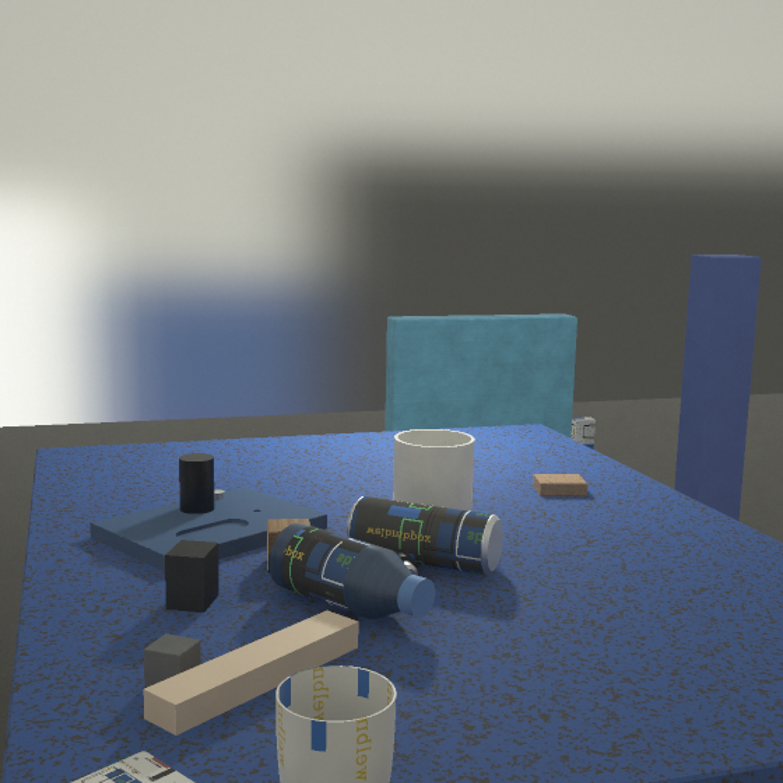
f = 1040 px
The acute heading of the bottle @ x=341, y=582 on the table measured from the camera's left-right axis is 40 deg.
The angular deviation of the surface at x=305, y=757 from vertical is 2 deg.
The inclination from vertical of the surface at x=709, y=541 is 90 deg.
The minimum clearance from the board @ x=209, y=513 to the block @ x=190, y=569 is 1.8 inches.
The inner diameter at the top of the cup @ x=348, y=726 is 2.5 inches.
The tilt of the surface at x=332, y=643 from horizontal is 89 deg.
